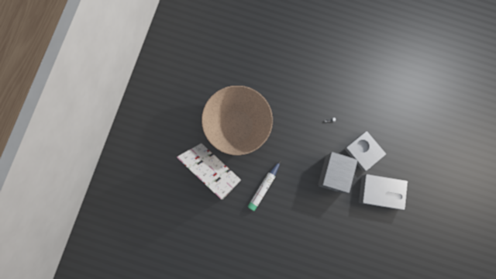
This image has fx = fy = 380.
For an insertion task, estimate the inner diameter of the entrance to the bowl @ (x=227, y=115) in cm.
about 15.7 centimetres
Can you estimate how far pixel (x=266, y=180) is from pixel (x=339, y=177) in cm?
about 16.7 centimetres
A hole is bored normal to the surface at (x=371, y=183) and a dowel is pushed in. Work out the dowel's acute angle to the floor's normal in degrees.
about 0°
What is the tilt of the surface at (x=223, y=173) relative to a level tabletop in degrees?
about 59°
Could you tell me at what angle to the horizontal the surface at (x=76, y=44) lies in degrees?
about 90°
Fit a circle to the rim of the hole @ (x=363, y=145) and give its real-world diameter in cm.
about 3.3 centimetres
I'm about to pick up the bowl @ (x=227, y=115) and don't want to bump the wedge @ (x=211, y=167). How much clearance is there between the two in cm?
about 4.0 centimetres
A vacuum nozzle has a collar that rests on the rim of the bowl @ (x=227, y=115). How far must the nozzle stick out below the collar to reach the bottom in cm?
about 7.5 centimetres
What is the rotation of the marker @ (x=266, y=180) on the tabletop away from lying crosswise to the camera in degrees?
about 58°
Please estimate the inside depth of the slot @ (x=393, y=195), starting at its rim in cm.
about 0.7 centimetres
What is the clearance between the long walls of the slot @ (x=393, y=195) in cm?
about 1.4 centimetres
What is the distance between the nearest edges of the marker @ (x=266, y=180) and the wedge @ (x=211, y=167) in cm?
about 4.9 centimetres
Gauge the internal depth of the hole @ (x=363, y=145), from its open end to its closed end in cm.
about 1.6 centimetres
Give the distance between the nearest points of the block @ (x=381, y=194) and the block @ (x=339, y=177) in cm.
about 3.6 centimetres
